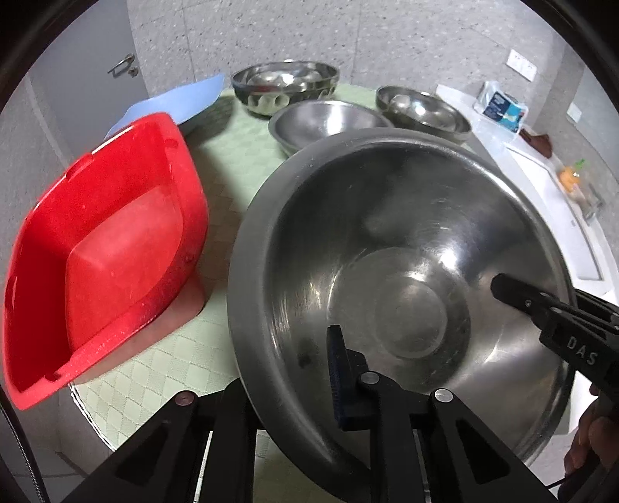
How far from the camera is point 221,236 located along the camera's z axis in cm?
25.6

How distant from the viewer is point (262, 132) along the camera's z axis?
0.354m

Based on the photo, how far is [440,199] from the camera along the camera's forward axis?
159 mm

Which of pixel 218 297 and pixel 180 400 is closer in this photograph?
pixel 180 400

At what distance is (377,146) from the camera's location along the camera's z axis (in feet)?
0.415

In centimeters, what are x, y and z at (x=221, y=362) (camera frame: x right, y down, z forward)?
(-7.7, 8.6, 19.4)

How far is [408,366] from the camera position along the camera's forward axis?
15.9 cm

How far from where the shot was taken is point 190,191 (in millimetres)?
145

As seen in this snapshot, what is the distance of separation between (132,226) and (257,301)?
0.287 metres

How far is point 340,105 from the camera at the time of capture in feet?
0.988

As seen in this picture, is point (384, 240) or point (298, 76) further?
point (298, 76)

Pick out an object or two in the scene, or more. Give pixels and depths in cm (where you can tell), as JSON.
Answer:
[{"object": "medium steel bowl", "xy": [329, 120], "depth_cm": 31.1}, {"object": "red square plastic basin", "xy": [105, 240], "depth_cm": 24.6}, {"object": "blue plate", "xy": [174, 105]}, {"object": "round green table", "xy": [232, 163], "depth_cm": 31.6}, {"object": "large steel bowl", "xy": [406, 248], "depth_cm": 19.5}]

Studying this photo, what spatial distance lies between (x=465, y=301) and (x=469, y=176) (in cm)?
10.4

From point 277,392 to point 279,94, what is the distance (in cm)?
39.4

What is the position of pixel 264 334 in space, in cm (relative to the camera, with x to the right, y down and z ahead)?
(-1.4, 2.2, 7.6)

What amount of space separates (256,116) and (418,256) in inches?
15.08

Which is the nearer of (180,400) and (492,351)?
(180,400)

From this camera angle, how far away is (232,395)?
6.8 cm
